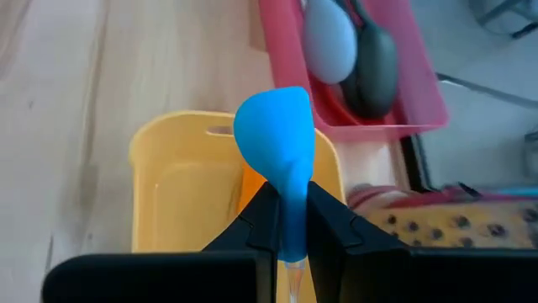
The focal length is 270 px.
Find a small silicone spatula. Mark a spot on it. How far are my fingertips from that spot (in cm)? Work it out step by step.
Where the fingertips would meet: at (293, 196), depth ≈ 10.9 cm
Small silicone spatula: at (273, 122), depth ≈ 9.3 cm
Forward = object depth - fingertip depth = 9.3 - 10.9 = -1.6 cm
Right of the fingertips ≈ -0.8 cm
Down from the fingertips ≈ -2.8 cm
Distance = √(forward² + right² + down²) = √((-1.6)² + (-0.8)² + (-2.8)²) = 3.3 cm
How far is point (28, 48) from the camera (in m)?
0.220
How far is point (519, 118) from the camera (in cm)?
221.1
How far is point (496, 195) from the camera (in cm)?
16.5
